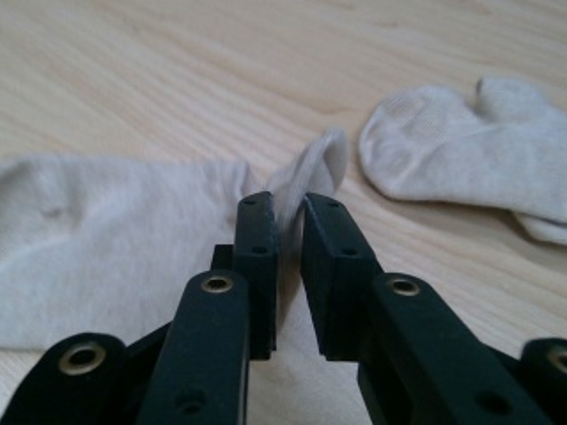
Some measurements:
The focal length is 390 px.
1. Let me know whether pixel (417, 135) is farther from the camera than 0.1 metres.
yes
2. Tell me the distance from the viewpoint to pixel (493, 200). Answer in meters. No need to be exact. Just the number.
0.16
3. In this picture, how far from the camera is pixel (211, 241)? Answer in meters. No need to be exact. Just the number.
0.14
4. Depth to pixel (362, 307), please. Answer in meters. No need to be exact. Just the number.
0.07
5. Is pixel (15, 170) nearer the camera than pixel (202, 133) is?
yes
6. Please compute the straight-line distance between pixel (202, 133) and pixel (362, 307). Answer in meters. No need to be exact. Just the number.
0.14
